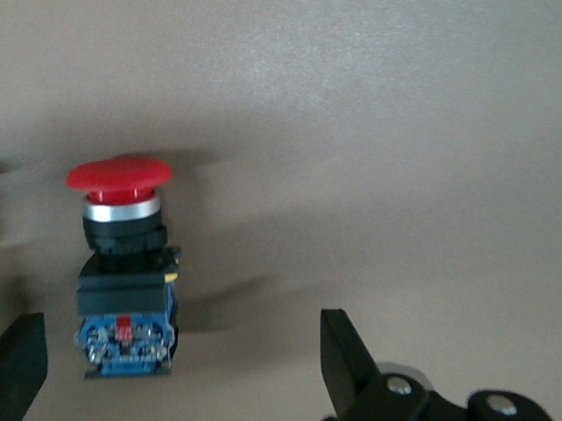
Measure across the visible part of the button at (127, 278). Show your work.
Actual span ≈ 8.4 cm
Edges: (121, 157), (132, 375)
Span in the image = √((132 - 121)² + (375 - 157)²) = 218 px
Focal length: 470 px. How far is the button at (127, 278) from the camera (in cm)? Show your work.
Distance = focal length × actual span / span in the image = 470 × 8.4 / 218 = 18.1 cm
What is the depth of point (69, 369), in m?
0.209
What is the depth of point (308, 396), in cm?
20.5
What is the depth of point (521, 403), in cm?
9.4
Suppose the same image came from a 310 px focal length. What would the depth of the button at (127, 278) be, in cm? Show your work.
Distance = focal length × actual span / span in the image = 310 × 8.4 / 218 = 11.9 cm
